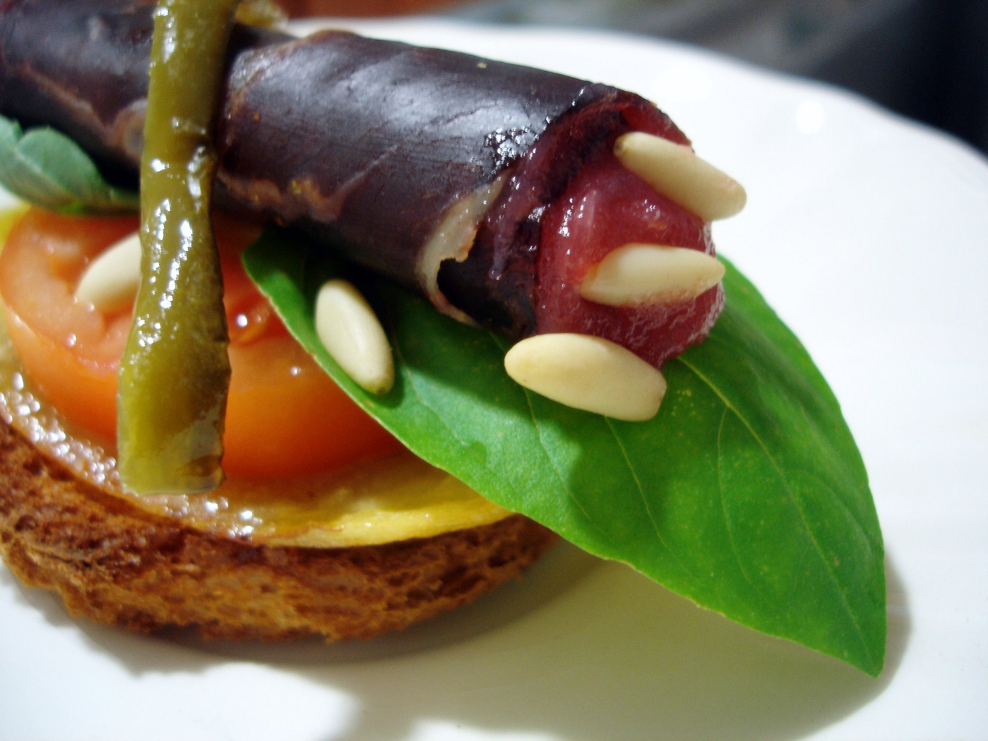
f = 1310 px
Input: Planning a pinch grasp: is the green basil leaf seen at (x=659, y=478) narrower than the 0.5 inches finger gap?
Output: No
Input: Work out how far the green basil leaf seen at (x=659, y=478) is from the camera's viewpoint. Reply in plain English.
Output: The distance between the lens and the green basil leaf seen at (x=659, y=478) is 4.2 inches.
Input: What's the overall length of the pine nut seen at (x=587, y=374)? Reply in plain English.
Output: Taking its longest dimension, the pine nut seen at (x=587, y=374) measures about 0.5 inches.
Input: How wide is the pine nut seen at (x=587, y=374) where the fingers would close on it? Reply in plain English.
Output: For the pine nut seen at (x=587, y=374), the width is 0.2 inches.
Input: Distance between the green basil leaf seen at (x=659, y=478) and the pine nut seen at (x=587, y=374) please
Reply in plain English.
Output: The 3D distance between the green basil leaf seen at (x=659, y=478) and the pine nut seen at (x=587, y=374) comes to 0.4 inches.
